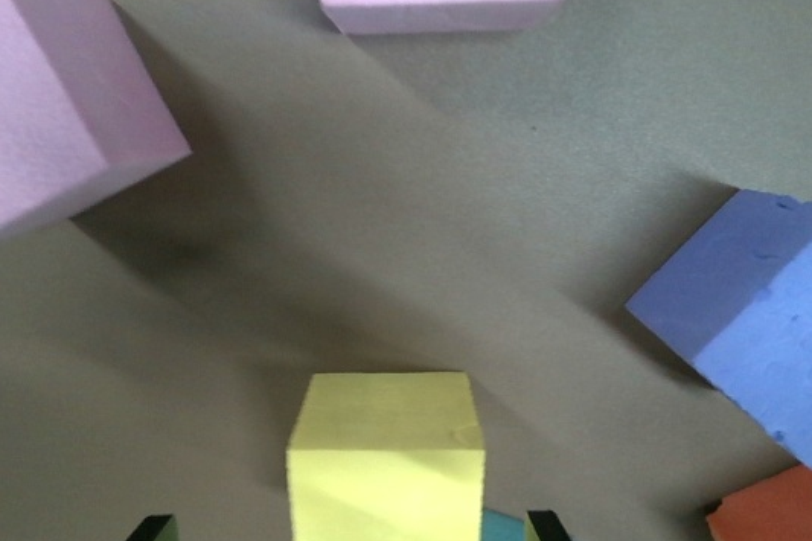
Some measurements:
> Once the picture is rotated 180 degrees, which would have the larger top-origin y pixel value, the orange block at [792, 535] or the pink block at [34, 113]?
The pink block.
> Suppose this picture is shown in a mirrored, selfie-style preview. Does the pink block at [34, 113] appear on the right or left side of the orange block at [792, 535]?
Right.
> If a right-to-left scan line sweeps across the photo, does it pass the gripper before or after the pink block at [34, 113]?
Before.
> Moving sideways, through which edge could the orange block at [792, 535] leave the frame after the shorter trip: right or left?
Right.
